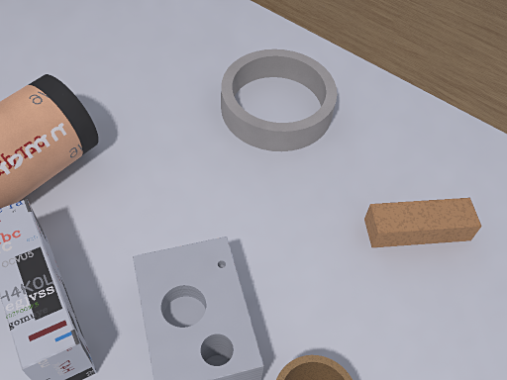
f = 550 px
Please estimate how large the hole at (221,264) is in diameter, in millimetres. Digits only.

5

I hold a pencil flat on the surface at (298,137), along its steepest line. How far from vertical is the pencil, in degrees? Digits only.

0

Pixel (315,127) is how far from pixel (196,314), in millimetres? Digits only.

175

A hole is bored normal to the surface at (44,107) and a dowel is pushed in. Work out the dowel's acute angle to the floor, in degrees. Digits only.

70

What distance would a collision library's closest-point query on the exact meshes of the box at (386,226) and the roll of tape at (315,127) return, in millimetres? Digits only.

78

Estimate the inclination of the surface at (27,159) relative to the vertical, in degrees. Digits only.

28

